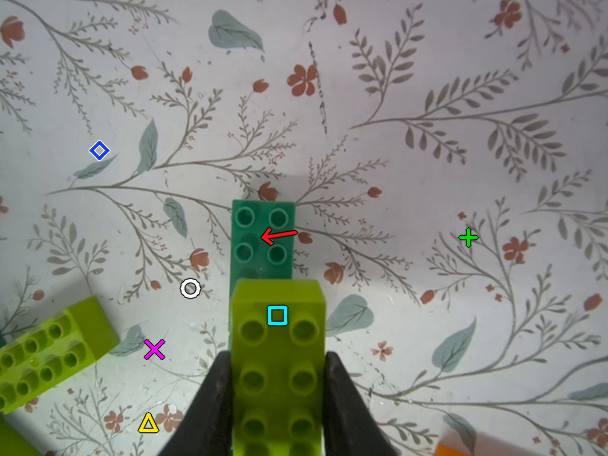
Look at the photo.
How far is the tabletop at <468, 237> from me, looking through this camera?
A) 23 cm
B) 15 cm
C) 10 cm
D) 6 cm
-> B)
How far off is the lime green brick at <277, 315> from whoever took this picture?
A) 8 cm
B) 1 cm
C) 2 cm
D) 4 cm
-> A)
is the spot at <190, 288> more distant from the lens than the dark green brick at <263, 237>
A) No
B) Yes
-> B)
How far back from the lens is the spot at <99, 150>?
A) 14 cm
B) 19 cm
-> A)
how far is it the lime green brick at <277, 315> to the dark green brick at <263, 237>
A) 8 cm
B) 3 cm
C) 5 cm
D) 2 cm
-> C)
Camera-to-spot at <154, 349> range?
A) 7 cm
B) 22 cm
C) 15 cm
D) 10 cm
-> C)
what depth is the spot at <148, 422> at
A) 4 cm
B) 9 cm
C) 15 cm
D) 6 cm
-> C)
